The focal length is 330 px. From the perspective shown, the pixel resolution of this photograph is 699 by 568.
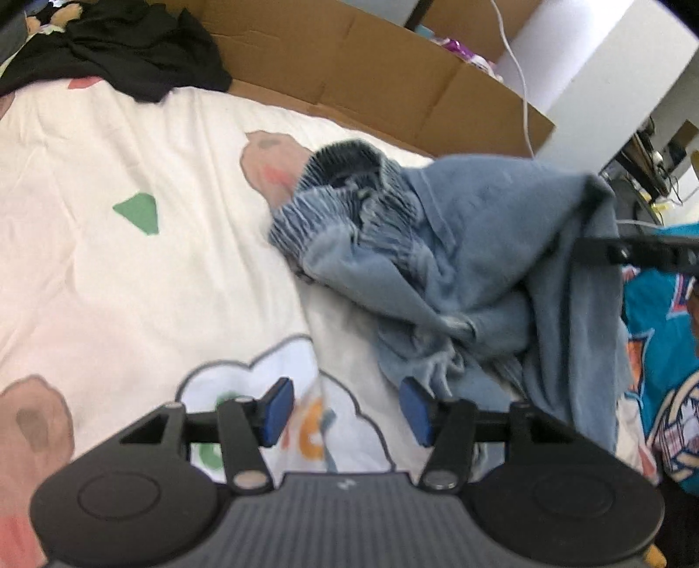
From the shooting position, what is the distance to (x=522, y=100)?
0.490 m

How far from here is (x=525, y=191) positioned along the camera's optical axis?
185 mm

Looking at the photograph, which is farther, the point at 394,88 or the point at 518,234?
the point at 394,88

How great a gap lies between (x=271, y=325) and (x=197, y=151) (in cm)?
22.0

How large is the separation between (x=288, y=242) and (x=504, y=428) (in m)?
0.204

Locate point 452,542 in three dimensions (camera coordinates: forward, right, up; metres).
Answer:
(0.041, 0.017, -0.042)

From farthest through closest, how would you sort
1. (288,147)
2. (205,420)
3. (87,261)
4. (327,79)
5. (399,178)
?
(327,79)
(288,147)
(399,178)
(87,261)
(205,420)

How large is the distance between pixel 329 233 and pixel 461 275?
0.320 feet

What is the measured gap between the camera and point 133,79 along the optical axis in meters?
0.258

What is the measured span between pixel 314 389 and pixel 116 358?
0.415 feet

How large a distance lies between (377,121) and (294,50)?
225mm

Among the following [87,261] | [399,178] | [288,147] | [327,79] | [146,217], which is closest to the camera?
[87,261]

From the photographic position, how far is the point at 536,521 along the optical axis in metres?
0.042

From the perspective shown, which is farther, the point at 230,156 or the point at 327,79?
the point at 327,79

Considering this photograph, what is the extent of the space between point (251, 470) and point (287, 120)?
1.536 ft

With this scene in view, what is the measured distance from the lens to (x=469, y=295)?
0.210 meters

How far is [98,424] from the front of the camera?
0.120 m

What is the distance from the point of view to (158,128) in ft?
0.897

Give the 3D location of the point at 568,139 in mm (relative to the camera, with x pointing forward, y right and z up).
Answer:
(506, 463, 347)

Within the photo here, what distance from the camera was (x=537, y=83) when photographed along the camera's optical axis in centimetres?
49.6

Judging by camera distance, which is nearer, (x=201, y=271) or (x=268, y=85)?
(x=201, y=271)

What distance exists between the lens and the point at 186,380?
16.2cm

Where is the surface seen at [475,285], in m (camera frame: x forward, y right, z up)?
(0.209, 0.084, 0.010)
